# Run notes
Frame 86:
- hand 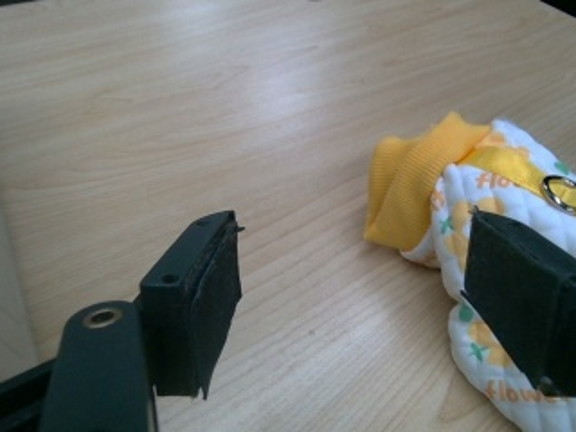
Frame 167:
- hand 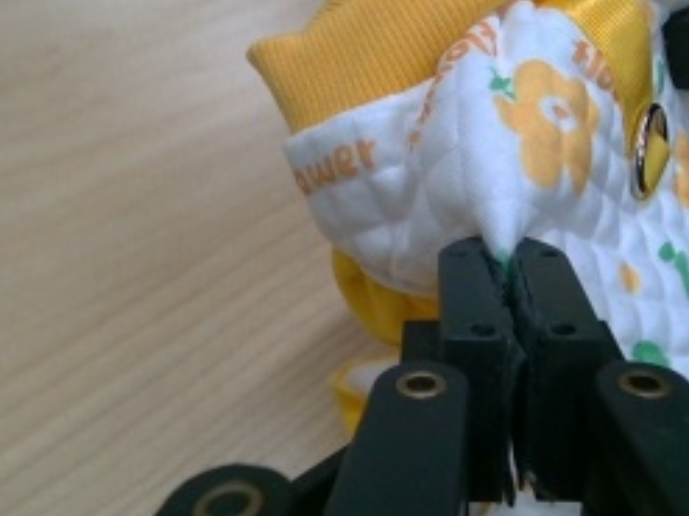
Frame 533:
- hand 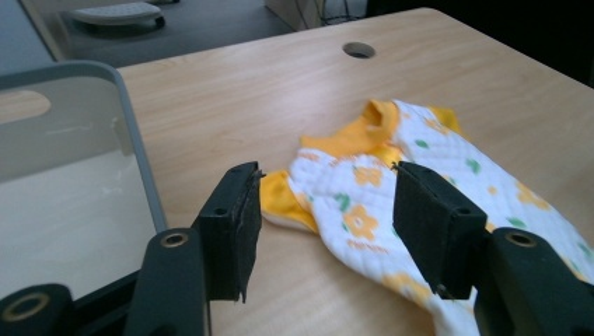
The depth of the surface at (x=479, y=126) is 0.35 m.
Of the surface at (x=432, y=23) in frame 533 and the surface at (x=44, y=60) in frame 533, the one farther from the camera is the surface at (x=44, y=60) in frame 533.
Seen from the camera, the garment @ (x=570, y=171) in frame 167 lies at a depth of 0.12 m.
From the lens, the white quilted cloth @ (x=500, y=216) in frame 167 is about 0.10 m away.
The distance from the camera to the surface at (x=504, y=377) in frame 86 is 0.16 m.
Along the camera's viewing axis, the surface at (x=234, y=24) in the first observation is 0.37 m out.
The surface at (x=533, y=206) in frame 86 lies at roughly 0.15 m from the camera.
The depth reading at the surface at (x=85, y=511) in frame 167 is 0.19 m.
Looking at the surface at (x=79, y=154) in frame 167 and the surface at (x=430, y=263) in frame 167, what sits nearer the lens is the surface at (x=430, y=263) in frame 167.
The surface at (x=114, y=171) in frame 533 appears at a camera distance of 0.27 m.
